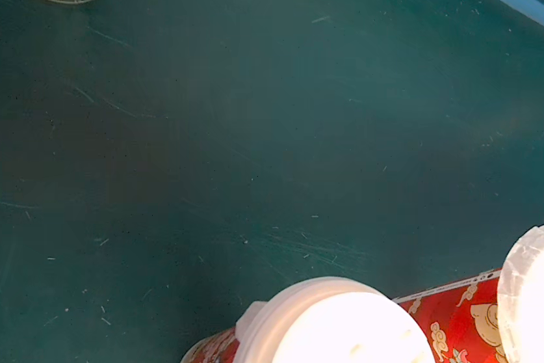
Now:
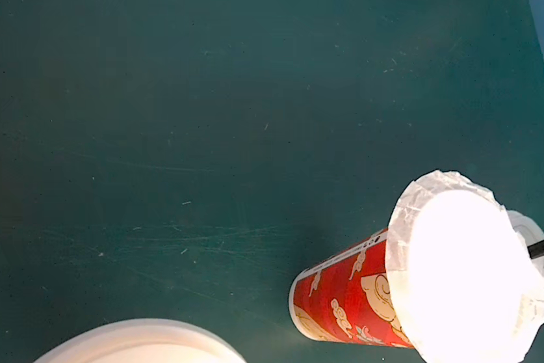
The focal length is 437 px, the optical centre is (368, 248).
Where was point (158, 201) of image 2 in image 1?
[294, 209]
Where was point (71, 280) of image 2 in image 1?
[221, 256]
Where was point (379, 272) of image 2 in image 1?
[491, 302]
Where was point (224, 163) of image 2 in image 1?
[348, 190]
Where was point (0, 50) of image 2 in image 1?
[210, 66]
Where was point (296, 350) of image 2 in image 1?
out of view
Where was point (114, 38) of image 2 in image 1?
[287, 74]
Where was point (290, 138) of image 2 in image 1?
[400, 182]
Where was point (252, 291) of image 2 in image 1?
hidden
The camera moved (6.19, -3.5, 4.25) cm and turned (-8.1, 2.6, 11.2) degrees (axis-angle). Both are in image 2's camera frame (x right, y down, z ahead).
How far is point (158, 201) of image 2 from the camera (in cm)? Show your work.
Match in image 1: (294, 209)
Lens distortion: small
With the camera's turn undone = (294, 209) rotated by (8.1, -2.6, -11.2) degrees = (259, 163)
Parallax in x = 259 - 158 = 101 px
Pixels from centre = 259 - 368 = -109 px
Depth = (focal length * move right - pixels from centre * move ahead) / parallax = (437 * 6.19 - (-109) * 4.25) / 101 = (2705.03 - (-463.25)) / 101 = 3168.28 / 101 = 31.4 cm
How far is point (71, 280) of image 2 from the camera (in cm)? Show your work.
Match in image 1: (221, 256)
Lens distortion: small
With the camera's turn undone = (221, 256) rotated by (8.1, -2.6, -11.2) degrees = (197, 225)
Parallax in x = 197 - 71 = 126 px
Pixels from centre = 197 - 368 = -171 px
Depth = (focal length * move right - pixels from centre * move ahead) / parallax = (437 * 6.19 - (-171) * 4.25) / 126 = (2705.03 - (-726.75)) / 126 = 3431.78 / 126 = 27.2 cm
